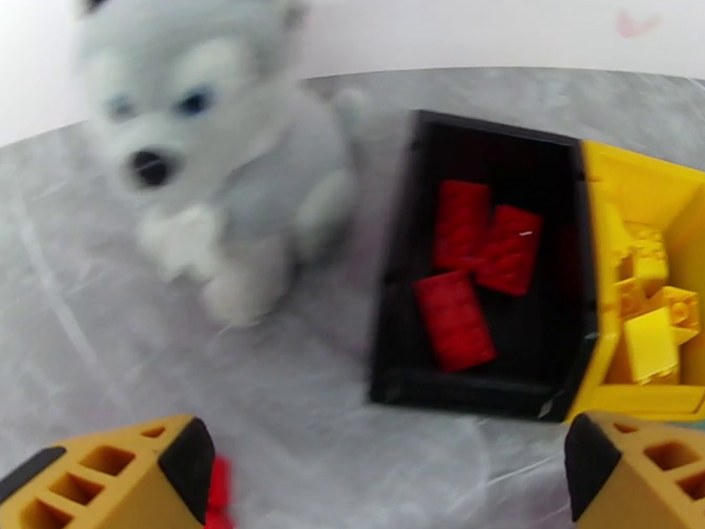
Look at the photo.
(1) From the hand camera, give the husky plush's vertical offset from the gripper centerline. [centimetres]
Solution: 4.0cm up
(2) The husky plush — how far ahead of the fingertips along the approach axis in centimetres?
Solution: 10.4cm
(3) From the jaws, how far left or right is the yellow bin at column 644, row 402 in centimetres?
Solution: 15.5cm to the right
(4) Fingertips to the black bin at column 456, row 391, what's the distance in centimetres?
Solution: 14.9cm
(5) Is the yellow bin at column 644, row 402 beyond where the jaws end up after a 20cm advance along their pointing direction?
Solution: no
(6) left or right for the husky plush
Solution: left
